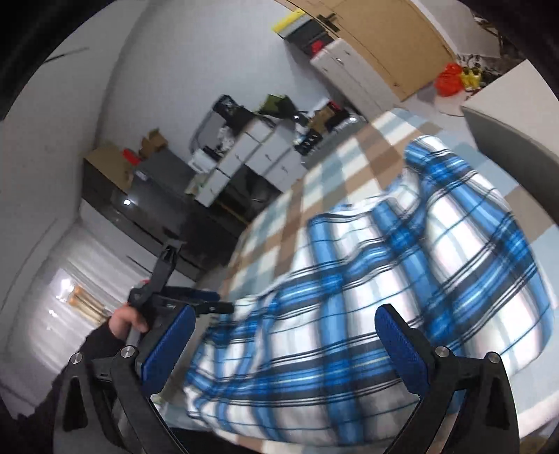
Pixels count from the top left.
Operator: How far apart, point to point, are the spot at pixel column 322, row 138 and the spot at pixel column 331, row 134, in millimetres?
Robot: 64 millimetres
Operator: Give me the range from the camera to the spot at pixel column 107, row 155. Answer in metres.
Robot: 1.802 metres
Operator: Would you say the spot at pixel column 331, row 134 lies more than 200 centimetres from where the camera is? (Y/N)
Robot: N
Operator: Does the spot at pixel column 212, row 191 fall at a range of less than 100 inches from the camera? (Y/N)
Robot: Y
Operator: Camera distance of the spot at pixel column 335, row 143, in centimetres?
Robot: 114.0 centimetres
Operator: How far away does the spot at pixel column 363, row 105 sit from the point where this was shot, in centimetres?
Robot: 112.5 centimetres
